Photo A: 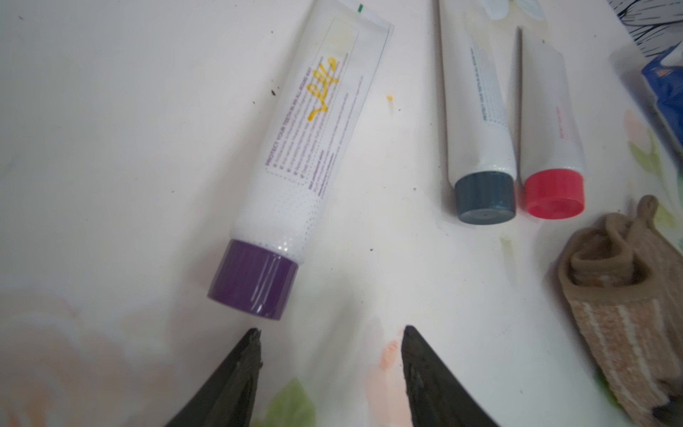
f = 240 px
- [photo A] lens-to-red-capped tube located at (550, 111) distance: 162 mm.
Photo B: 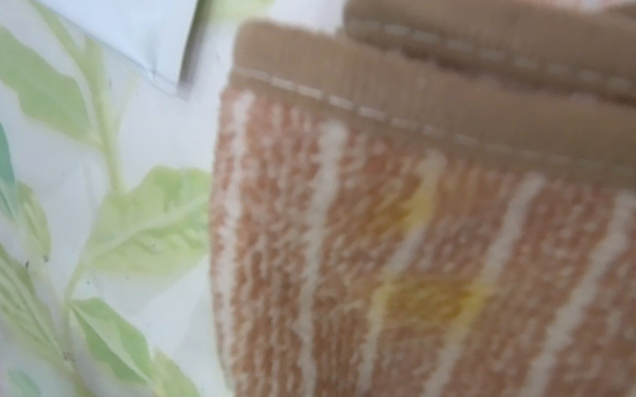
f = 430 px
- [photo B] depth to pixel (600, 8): 76 mm.
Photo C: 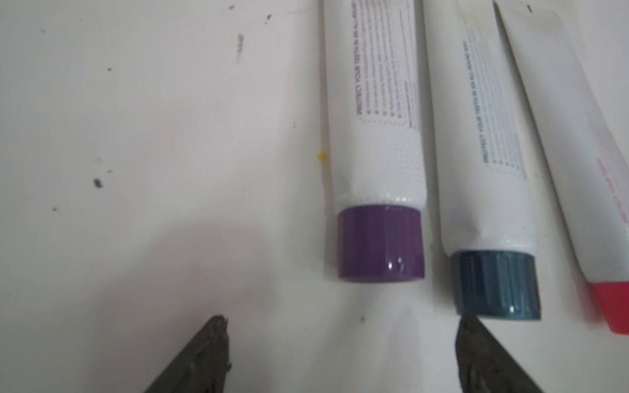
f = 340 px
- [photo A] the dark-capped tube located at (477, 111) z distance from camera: 133 mm.
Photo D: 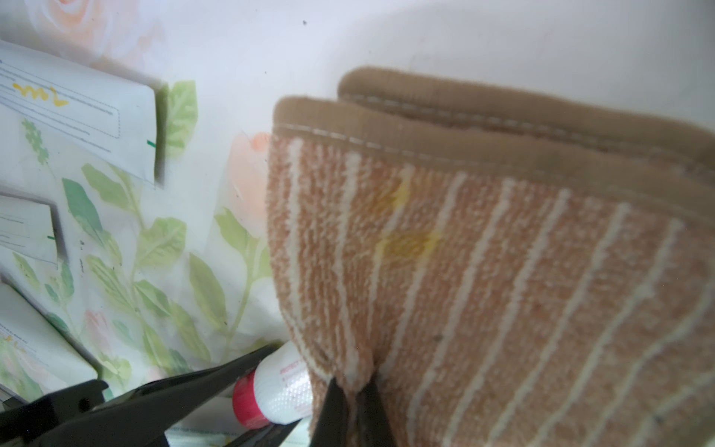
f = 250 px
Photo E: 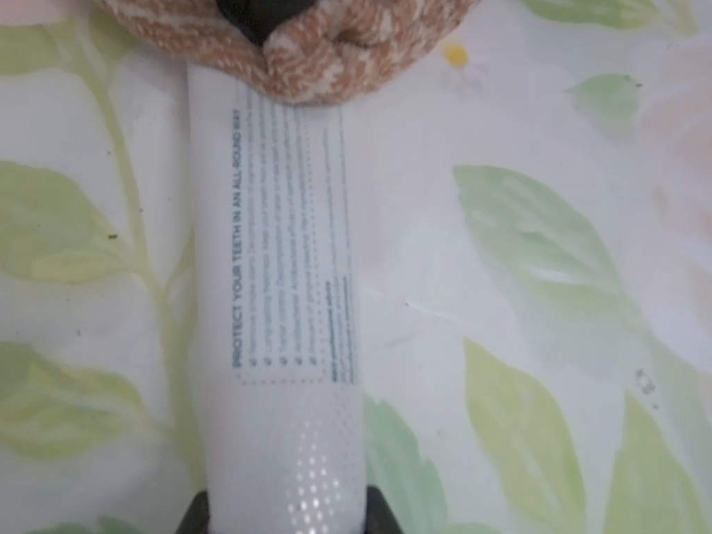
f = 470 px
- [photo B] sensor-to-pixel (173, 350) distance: 130 mm.
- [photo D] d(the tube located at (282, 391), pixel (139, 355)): 166 mm.
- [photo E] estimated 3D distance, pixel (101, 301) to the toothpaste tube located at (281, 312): 47 mm.
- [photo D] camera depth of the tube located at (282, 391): 117 mm.
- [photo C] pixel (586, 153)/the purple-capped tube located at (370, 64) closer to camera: The purple-capped tube located at (370, 64).
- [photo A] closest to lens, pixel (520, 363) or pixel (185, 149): Pixel (185, 149).
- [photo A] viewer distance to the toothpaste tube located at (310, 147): 101 mm.
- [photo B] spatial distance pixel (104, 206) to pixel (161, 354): 45 mm.
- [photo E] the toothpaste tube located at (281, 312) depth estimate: 88 mm.
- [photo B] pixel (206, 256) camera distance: 119 mm.
